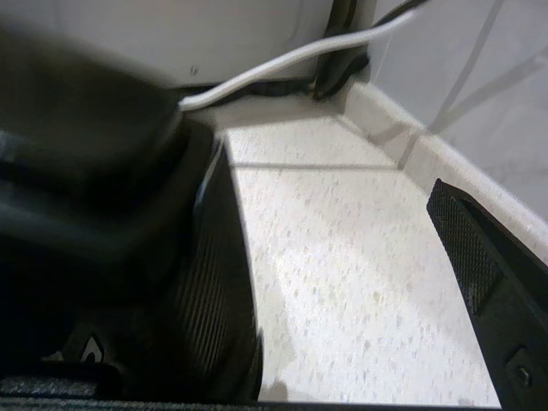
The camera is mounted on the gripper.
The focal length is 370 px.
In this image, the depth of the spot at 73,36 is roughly 31.2 cm.
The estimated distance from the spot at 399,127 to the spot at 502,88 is 10.4 cm.
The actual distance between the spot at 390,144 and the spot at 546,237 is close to 17.1 cm.
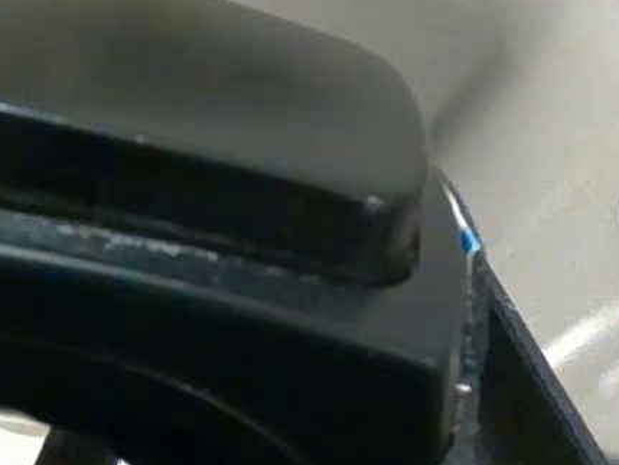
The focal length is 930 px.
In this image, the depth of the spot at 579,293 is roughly 47.8 cm.
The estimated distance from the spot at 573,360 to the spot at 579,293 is 3.3 cm.
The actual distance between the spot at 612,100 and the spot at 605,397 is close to 14.6 cm.
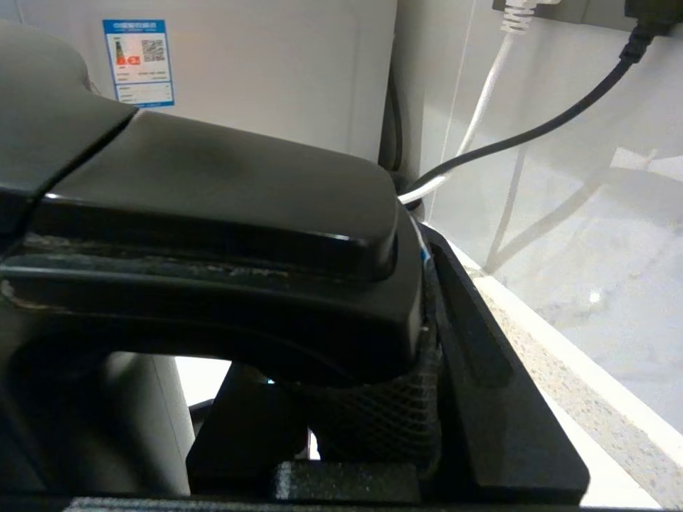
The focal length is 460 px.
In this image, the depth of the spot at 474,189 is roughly 46.1 cm.
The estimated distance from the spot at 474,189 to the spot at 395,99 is 16.2 cm.
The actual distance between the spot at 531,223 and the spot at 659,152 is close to 12.1 cm.
